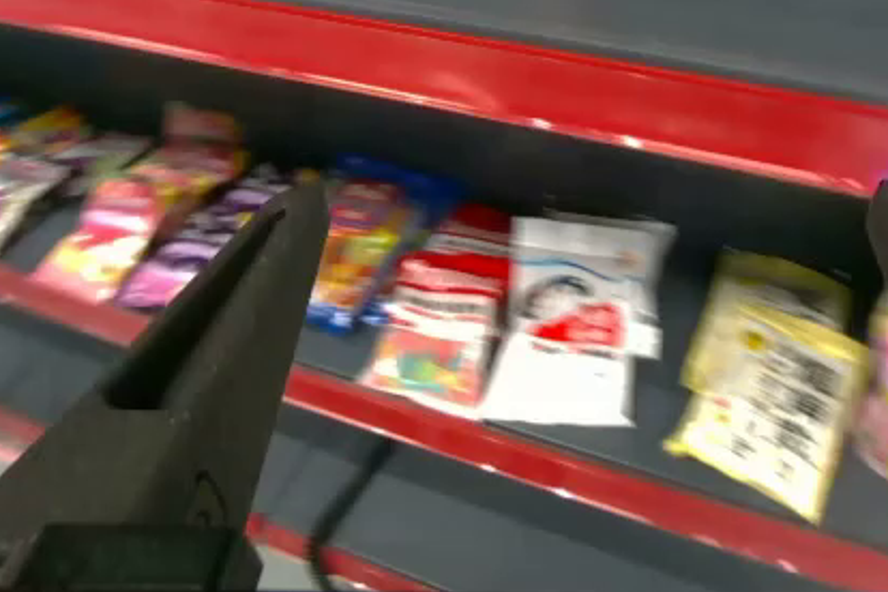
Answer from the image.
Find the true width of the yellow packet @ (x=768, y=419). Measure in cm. 11.8 cm
